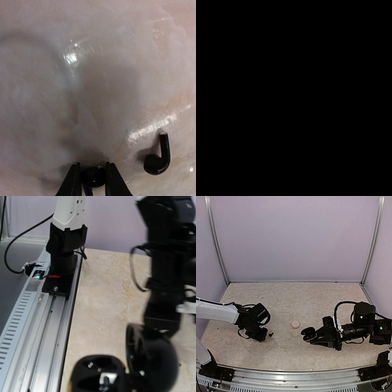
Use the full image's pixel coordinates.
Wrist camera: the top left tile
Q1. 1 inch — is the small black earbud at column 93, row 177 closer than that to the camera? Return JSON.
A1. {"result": false}

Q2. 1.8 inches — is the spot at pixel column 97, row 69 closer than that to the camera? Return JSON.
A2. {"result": false}

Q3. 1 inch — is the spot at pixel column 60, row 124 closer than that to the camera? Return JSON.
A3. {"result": false}

